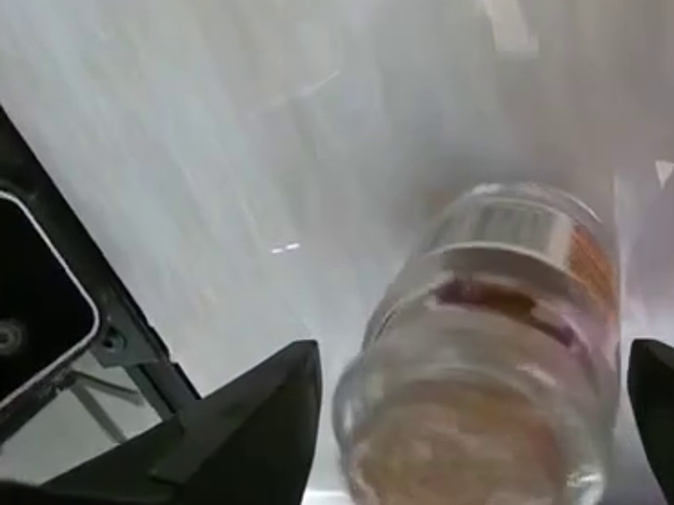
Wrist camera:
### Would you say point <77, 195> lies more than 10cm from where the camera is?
yes

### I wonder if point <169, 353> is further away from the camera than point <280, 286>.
yes

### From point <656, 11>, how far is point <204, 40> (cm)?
approximately 8.5cm

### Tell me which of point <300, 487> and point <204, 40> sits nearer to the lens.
point <300, 487>

